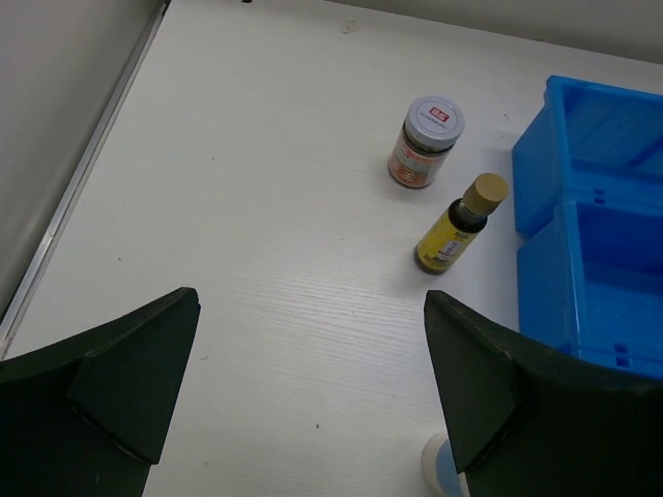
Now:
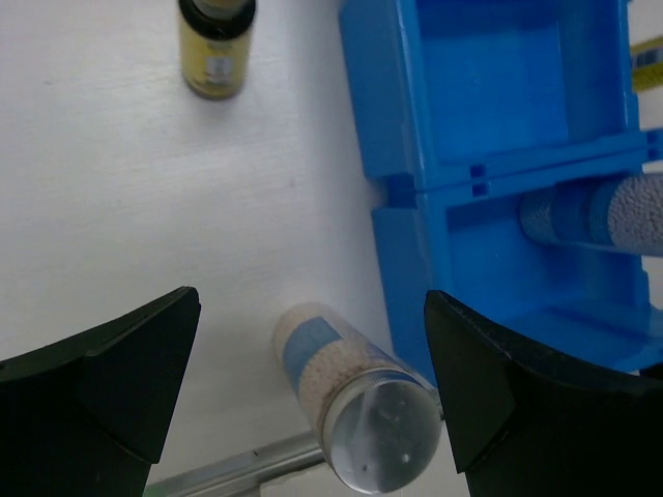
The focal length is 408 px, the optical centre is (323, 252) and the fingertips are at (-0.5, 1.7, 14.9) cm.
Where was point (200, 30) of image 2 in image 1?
[454, 223]
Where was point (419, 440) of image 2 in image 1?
out of view
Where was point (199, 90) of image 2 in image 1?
[424, 264]
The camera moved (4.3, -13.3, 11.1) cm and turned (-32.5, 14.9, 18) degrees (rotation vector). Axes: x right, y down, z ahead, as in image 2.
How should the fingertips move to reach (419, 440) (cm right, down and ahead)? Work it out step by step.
Same point in image 1: out of view, so can't triangulate
Estimated depth ≈ 19.0 cm
Right of the camera = (x - centre x) · depth / focal length = (419 - 323) · 19.0 / 408 = 4.5 cm
Down from the camera = (y - centre y) · depth / focal length = (440 - 252) · 19.0 / 408 = 8.8 cm
From the fingertips = (right, down, depth) - fingertips = (4.5, 8.8, 19.0) - (-0.5, 1.7, 14.9) = (5.0, 7.1, 4.1) cm
Between the fingers? no
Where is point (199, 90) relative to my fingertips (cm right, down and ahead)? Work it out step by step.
Same point in image 1: (424, 264)
Lens distortion: small
Without the rotation = (424, 264) rotated by (32.5, -14.9, -18) degrees = (280, -6)
Shift in y = -6 - 90 = -96 px
Pixels from centre = -6 - 252 = -258 px
Depth = (focal length · move down - pixels from centre · move ahead) / shift = (408 · (-13.3) - (-258) · 11.1) / (-96) = (-5426.4 - (-2863.8)) / (-96) = -2562.6 / (-96) = 26.7 cm
Right of the camera = (x - centre x) · depth / focal length = (199 - 323) · 26.7 / 408 = -8.1 cm
Down from the camera = (y - centre y) · depth / focal length = (90 - 252) · 26.7 / 408 = -10.6 cm
From the fingertips = (right, down, depth) - fingertips = (-8.1, -10.6, 26.7) - (-0.5, 1.7, 14.9) = (-7.6, -12.3, 11.8) cm
Between the fingers? no
